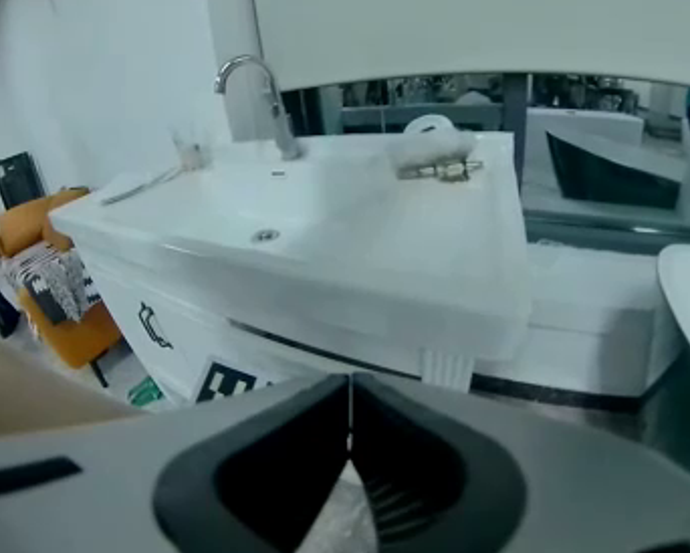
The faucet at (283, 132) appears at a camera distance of 24.3 in.
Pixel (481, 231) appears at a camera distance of 12.4 in.
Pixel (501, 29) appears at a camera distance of 20.2 in.
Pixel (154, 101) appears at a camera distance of 34.6 in.
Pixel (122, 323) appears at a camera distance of 31.7 in.
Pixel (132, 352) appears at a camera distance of 47.0 in.
